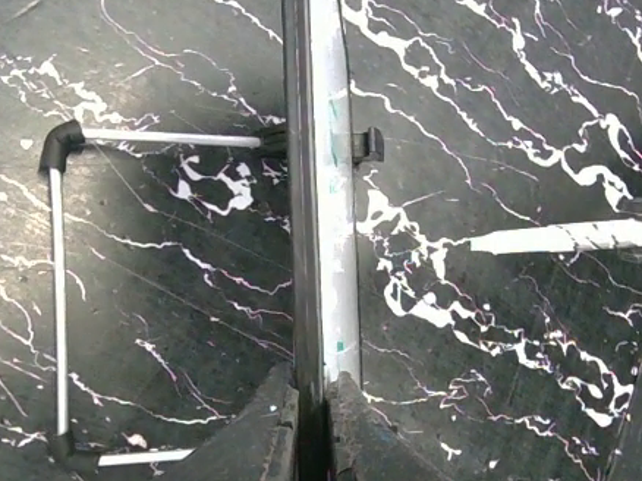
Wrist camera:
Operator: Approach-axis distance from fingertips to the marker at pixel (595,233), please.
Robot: 84 mm
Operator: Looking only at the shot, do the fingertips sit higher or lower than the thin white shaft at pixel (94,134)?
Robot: Lower
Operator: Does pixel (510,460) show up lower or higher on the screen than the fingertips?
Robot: Lower
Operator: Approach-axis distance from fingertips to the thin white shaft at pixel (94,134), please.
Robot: 170 mm
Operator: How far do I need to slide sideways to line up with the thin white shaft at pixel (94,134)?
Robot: Left 105 mm
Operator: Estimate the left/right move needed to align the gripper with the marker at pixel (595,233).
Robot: Right 101 mm
